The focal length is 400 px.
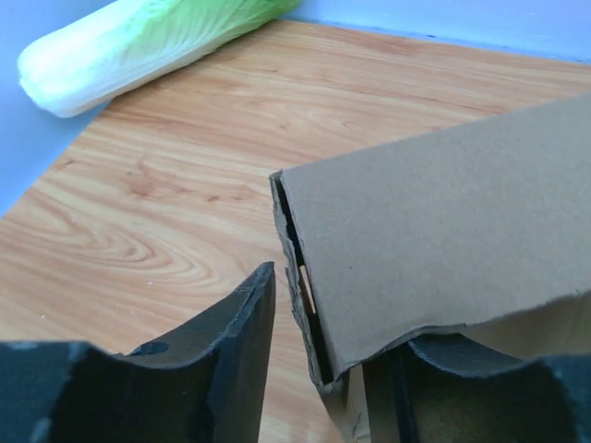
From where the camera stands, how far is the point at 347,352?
0.082m

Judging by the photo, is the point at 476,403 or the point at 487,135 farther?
the point at 487,135

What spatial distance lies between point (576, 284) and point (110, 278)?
0.312 m

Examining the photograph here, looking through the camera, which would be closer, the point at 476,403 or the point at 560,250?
the point at 476,403

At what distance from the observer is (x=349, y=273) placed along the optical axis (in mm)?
92

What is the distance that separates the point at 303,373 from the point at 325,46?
35.1 cm

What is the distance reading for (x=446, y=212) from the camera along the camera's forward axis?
9.7 cm

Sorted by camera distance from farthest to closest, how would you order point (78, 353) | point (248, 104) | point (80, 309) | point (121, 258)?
point (248, 104)
point (121, 258)
point (80, 309)
point (78, 353)

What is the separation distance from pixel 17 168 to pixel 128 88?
132mm

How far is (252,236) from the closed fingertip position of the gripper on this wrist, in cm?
17.5

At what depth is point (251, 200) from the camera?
33.9 centimetres

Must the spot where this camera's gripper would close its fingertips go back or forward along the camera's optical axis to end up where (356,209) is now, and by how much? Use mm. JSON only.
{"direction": "back", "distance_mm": 46}

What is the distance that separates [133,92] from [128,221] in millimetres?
175

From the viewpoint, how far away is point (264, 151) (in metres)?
0.368

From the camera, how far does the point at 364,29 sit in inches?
18.15

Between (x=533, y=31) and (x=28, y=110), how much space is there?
1.731ft

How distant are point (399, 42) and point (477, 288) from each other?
41.4 centimetres

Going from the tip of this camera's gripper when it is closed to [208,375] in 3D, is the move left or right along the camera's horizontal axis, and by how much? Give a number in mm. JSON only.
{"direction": "left", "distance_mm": 21}

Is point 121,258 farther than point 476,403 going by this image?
Yes

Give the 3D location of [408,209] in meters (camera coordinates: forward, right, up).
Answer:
(0.100, 0.029, 0.003)

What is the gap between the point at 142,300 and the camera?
11.86 inches

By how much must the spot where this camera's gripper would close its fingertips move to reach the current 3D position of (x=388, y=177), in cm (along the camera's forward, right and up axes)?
(-4.1, 1.8, 3.1)

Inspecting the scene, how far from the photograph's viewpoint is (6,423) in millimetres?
30

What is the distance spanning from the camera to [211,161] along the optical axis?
1.217ft

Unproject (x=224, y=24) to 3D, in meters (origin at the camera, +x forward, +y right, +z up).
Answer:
(0.427, -0.074, 0.208)

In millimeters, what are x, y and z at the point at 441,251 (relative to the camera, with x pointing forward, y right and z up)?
(91, 34, -7)

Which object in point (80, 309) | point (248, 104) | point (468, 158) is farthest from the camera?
point (248, 104)
